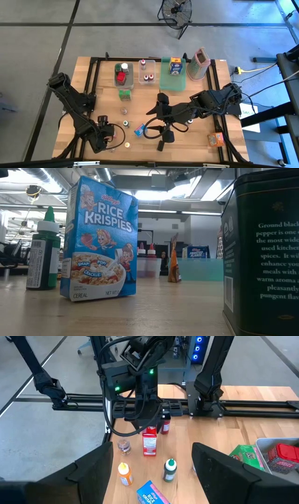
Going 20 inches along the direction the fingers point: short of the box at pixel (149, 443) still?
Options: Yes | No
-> No
